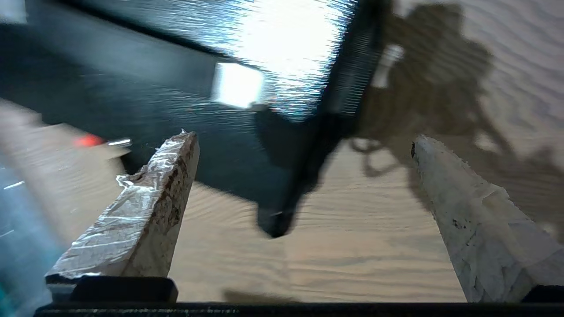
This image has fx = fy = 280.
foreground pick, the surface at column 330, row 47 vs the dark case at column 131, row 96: the surface at column 330, row 47
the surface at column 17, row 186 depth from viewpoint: 50 centimeters
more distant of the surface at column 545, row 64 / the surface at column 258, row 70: the surface at column 545, row 64
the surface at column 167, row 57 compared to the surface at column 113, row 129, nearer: the surface at column 167, row 57
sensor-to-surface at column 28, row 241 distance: 52 centimeters
